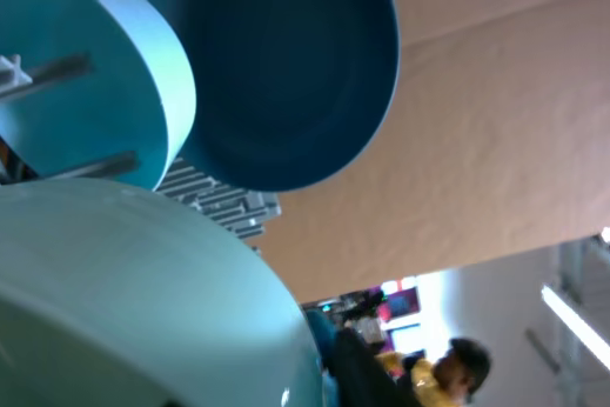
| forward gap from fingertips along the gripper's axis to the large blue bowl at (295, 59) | 24.9 centimetres |
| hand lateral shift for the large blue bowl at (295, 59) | 0.3 centimetres to the right |
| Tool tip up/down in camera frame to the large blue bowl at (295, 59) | up |
